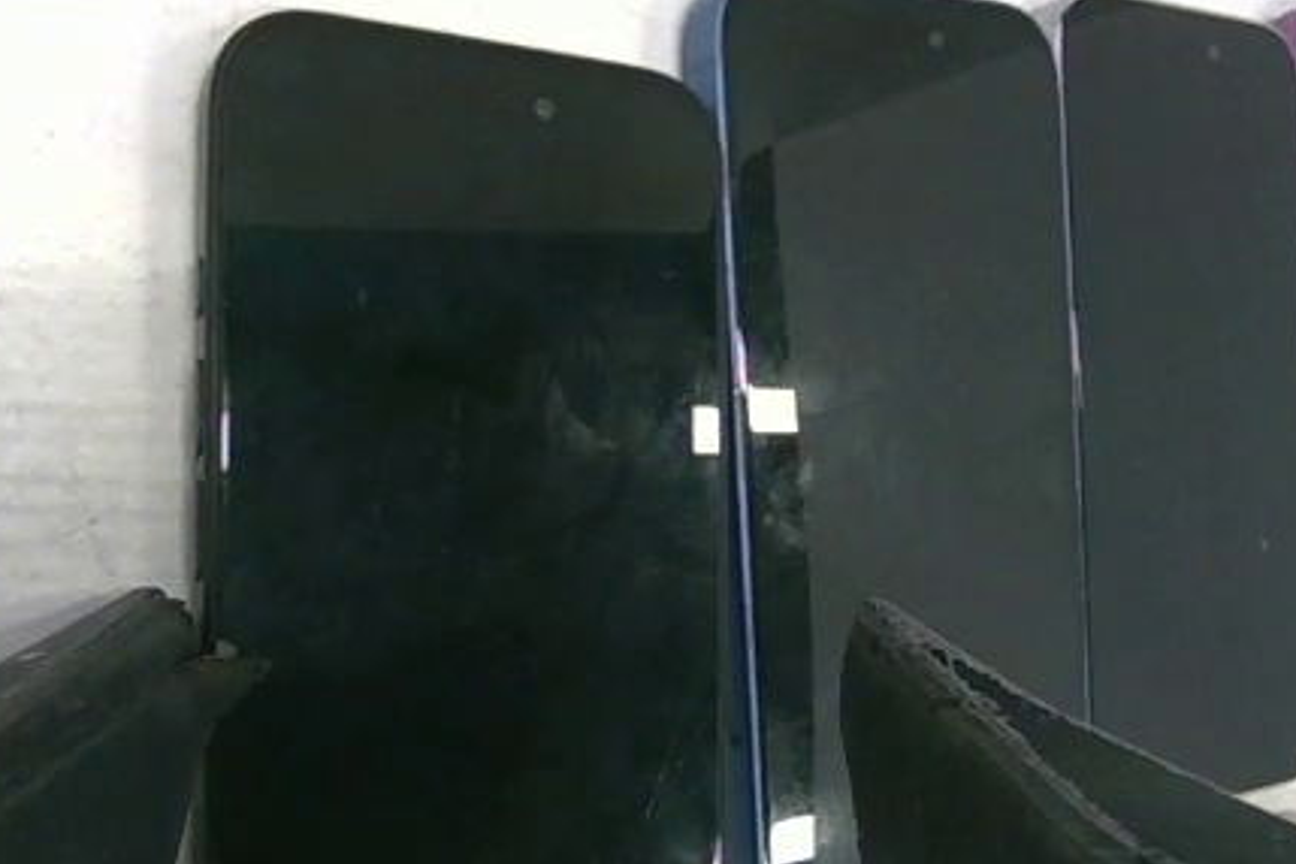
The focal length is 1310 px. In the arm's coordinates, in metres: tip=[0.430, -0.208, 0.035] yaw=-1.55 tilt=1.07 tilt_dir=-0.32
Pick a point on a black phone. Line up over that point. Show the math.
Black phone: pixel (460, 487)
Going straight down, the gripper lands at: (448, 617)
Gap right in the image ~ 0.000 m
Gap up in the image ~ 0.016 m
Image right, in the arm's axes = (cos(yaw), sin(yaw)) = (cos(-1.55), sin(-1.55)) = (0.021, -1.000)
Image up, in the arm's axes = (-sin(yaw), cos(yaw)) = (1.000, 0.021)
Move = gap right * image right + gap up * image up = 0.000 * (0.021, -1.000) + 0.016 * (1.000, 0.021) = (0.016, 0.000) m
Goal = tip + move = (0.430, -0.208) + (0.016, 0.000) = (0.446, -0.208) m
Length of the move = sqrt(0.016**2 + 0.000**2) = 0.016 m
Lined up before the move (within 0.02 m)? 0.016 < 0.02, so yes
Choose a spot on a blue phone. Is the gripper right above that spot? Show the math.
Blue phone: pixel (895, 427)
Going straight down, the gripper lands at: (448, 617)
Gap right in the image ~ 0.074 m
Gap up in the image ~ 0.028 m
Image right, in the arm's axes = (cos(yaw), sin(yaw)) = (cos(-1.55), sin(-1.55)) = (0.021, -1.000)
Image up, in the arm's axes = (-sin(yaw), cos(yaw)) = (1.000, 0.021)
Move = gap right * image right + gap up * image up = 0.074 * (0.021, -1.000) + 0.028 * (1.000, 0.021) = (0.030, -0.073) m
Goal = tip + move = (0.430, -0.208) + (0.030, -0.073) = (0.460, -0.281) m
Length of the move = sqrt(0.030**2 + (-0.073)**2) = 0.079 m
Lined up (within 0.02 m)? 0.079 >= 0.02, so no
